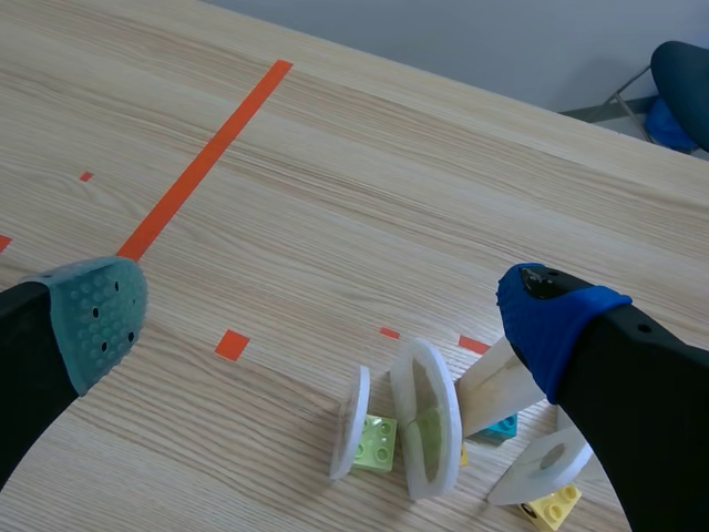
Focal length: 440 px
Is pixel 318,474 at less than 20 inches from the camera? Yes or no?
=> Yes.
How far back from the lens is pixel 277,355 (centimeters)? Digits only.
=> 32.4
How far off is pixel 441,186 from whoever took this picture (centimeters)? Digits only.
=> 42.6
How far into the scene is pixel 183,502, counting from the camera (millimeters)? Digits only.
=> 270
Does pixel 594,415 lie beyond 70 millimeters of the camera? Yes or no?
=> Yes.
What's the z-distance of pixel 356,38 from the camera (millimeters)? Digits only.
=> 1132
